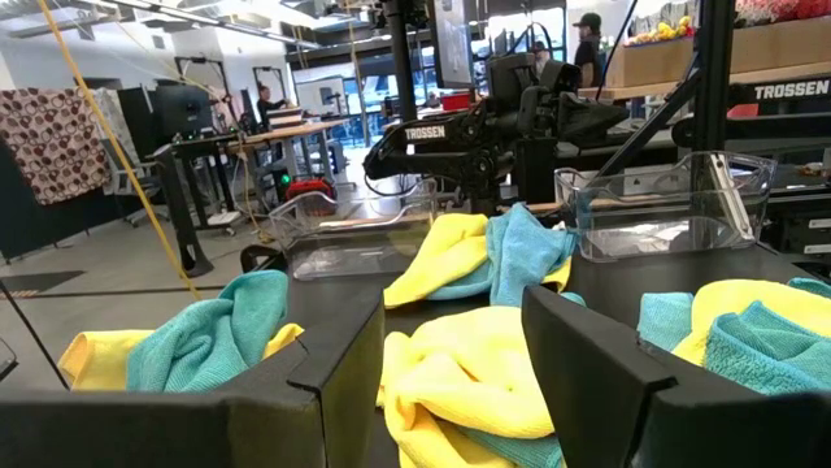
Aiming the end effector at the teal towel located at (205, 346) requires, in the camera image, a move down.
Straight-line range from the fingertips to the yellow microfiber towel located at (729, 297): 13 inches.
Measured left/right from the fingertips, the teal towel located at (205, 346) sits 7 inches to the left.
In camera coordinates, the teal towel located at (205, 346) has a depth of 13 inches.
